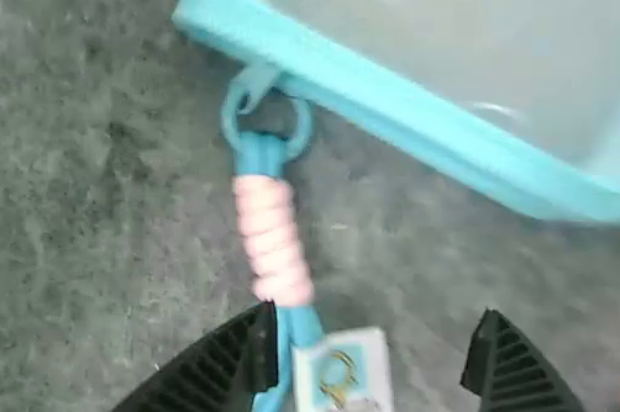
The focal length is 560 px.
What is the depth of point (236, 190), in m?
0.149
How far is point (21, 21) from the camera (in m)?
0.139
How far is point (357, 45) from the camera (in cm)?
14.6
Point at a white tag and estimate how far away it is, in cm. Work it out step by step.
Position in the image: (343, 381)
Opposite edges: (295, 391), (391, 381)
Apparent span = sqrt((391 - 295)**2 + (391 - 381)**2) = 97 px
True span ~ 2.8 cm
Distance = focal length * true span / apparent span = 560 * 2.8 / 97 = 16.2 cm
